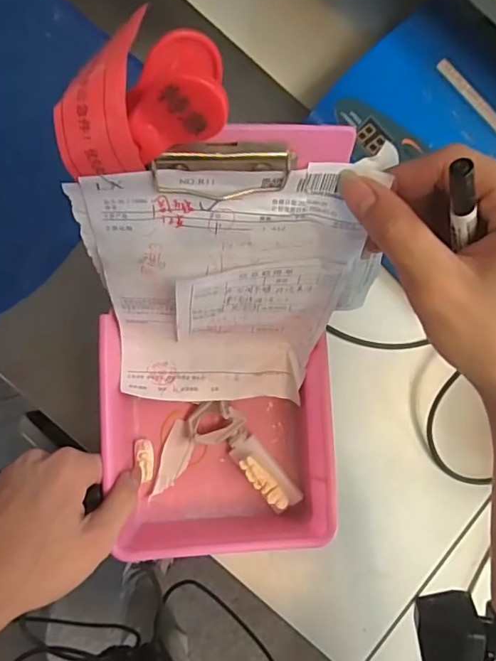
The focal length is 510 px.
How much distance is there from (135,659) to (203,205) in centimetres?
42.9

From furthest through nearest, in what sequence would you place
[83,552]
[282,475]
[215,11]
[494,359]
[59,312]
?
[215,11] > [59,312] > [282,475] > [83,552] > [494,359]

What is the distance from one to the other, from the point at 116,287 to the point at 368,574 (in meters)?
0.336

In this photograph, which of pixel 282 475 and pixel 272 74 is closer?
pixel 282 475

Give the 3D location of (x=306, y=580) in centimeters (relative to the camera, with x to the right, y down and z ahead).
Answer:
(5.1, 22.0, 43.3)

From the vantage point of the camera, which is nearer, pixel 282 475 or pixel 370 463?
pixel 282 475

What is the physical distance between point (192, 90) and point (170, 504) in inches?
11.76

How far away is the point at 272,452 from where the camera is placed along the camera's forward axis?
410mm

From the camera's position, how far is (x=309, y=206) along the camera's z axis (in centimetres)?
27.3

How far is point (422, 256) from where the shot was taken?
239 millimetres

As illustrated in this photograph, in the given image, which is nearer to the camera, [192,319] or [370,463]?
[192,319]

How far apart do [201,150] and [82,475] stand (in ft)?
0.668

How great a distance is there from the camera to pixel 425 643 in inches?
9.76

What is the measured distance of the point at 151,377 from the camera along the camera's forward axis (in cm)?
37.2

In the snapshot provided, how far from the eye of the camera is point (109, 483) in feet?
1.090

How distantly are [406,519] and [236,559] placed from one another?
0.520 ft

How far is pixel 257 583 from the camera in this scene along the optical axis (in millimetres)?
422

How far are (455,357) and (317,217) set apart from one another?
10.0 centimetres

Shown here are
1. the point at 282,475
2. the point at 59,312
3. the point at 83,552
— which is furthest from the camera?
the point at 59,312

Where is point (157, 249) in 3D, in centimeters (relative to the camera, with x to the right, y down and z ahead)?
(-5.1, -4.5, 28.9)

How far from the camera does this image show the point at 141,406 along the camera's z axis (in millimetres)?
406

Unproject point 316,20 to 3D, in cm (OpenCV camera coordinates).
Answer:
(6.5, -29.5, 52.2)

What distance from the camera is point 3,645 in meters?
0.558
